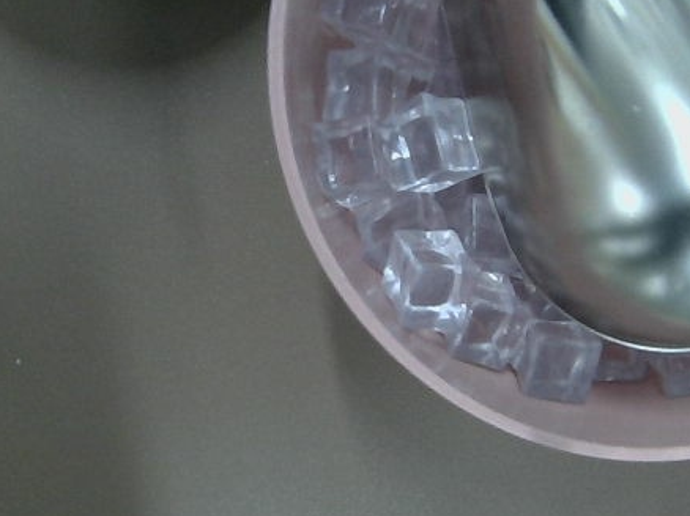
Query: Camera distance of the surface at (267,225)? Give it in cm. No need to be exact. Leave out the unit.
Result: 28
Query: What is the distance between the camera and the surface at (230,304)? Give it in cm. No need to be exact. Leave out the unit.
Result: 28
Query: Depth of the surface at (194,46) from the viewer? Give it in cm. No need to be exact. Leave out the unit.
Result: 27
